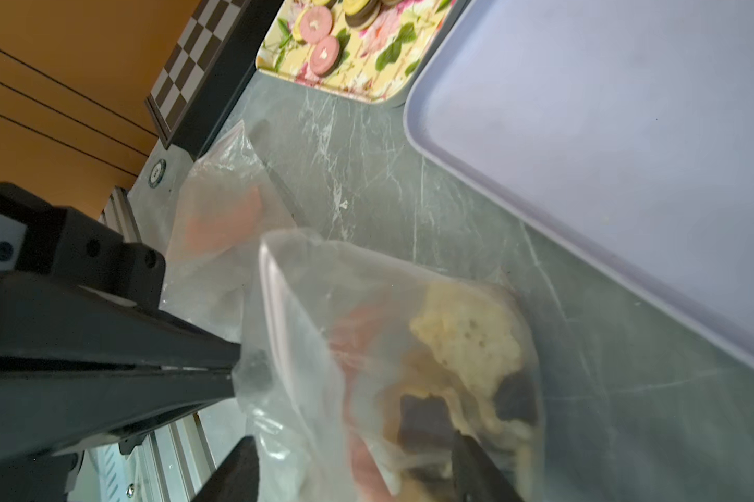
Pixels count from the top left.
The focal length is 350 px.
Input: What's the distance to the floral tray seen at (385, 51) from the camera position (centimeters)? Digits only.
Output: 25.7
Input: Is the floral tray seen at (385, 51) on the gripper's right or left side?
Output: right
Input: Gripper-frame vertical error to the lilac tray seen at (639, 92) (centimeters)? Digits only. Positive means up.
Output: 7.9
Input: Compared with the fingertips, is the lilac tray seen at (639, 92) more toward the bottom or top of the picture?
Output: top
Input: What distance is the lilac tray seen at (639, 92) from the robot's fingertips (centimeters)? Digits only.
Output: 17.9
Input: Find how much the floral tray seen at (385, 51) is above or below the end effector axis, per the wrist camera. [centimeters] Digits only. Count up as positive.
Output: 9.8
